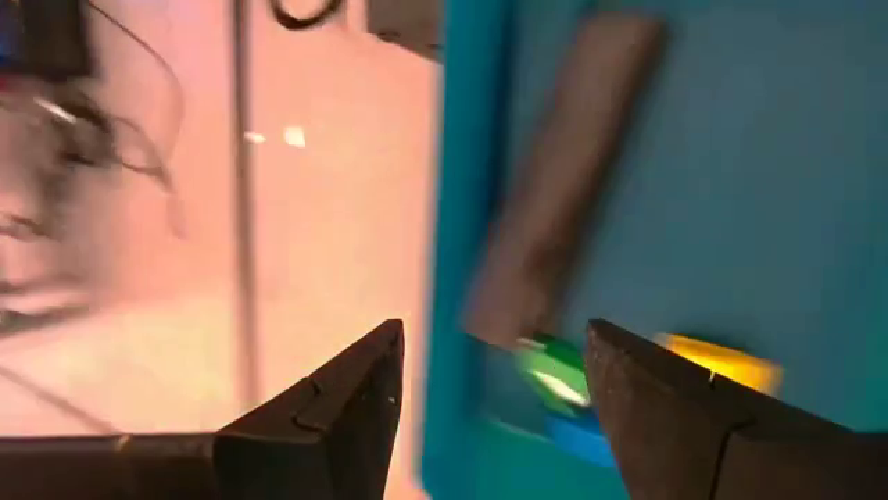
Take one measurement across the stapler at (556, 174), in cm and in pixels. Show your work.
True size ≈ 3.6 cm
Edges: (521, 161), (600, 192)
Size in pixels = √((600 - 521)² + (192 - 161)²) = 85 px
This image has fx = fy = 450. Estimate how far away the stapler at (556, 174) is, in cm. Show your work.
Depth = focal length · true size / size in pixels = 450 · 3.6 / 85 = 19.1 cm
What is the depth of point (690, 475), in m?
0.066
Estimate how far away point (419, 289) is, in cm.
27.1
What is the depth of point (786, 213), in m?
0.185
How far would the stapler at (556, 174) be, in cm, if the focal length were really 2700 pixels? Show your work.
Depth = focal length · true size / size in pixels = 2700 · 3.6 / 85 = 114.4 cm
